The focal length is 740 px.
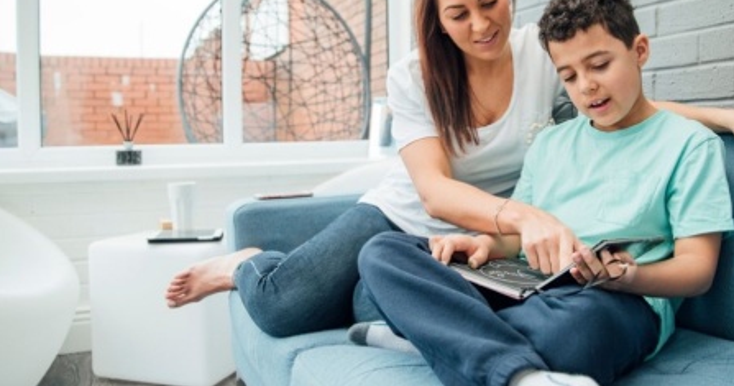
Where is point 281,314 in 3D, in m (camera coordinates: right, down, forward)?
(-0.18, 0.26, 1.60)

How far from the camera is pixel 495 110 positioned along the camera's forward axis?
169 cm

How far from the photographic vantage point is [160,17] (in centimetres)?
323

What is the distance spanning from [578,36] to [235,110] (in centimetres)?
220

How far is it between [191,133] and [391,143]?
93 cm

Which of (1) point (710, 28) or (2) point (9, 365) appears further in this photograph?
(2) point (9, 365)

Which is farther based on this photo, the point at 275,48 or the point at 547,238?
the point at 275,48

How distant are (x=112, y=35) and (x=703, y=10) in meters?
2.35

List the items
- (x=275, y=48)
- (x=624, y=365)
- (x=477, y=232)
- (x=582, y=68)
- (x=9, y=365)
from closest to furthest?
1. (x=624, y=365)
2. (x=582, y=68)
3. (x=477, y=232)
4. (x=9, y=365)
5. (x=275, y=48)

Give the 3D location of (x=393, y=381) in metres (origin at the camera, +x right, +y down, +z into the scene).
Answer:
(0.04, 0.30, 1.16)

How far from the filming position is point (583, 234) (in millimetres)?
1345

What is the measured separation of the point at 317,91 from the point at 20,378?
184cm

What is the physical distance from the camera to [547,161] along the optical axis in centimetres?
152

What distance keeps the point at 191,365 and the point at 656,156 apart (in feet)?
5.31

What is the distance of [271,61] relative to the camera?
3.42 m

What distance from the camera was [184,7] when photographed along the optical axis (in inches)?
128

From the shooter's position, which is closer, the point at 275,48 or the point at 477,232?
the point at 477,232

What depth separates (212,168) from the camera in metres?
2.98

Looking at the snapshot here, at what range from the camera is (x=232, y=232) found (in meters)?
2.02

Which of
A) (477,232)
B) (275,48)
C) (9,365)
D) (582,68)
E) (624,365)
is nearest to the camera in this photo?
(624,365)

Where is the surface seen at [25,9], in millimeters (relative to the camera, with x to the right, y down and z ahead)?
(-1311, -708, 2950)

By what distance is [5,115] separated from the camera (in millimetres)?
3000

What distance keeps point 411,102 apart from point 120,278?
1.22 metres
